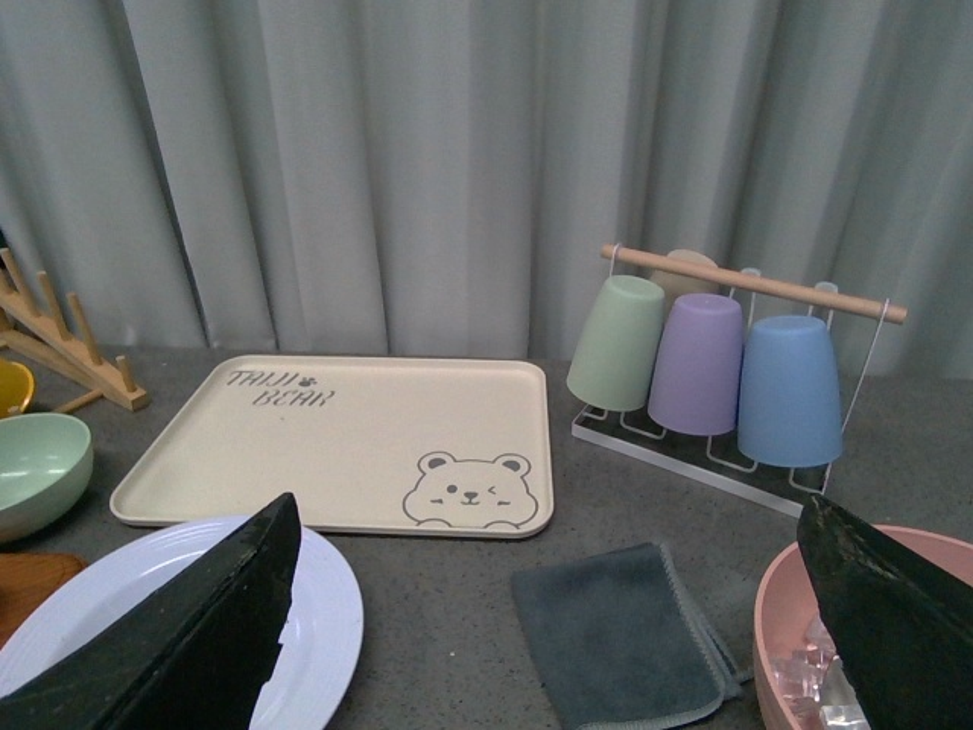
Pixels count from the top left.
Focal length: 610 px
The grey cloth seen at (618,633) lies roughly 0.341 m from the fingertips.
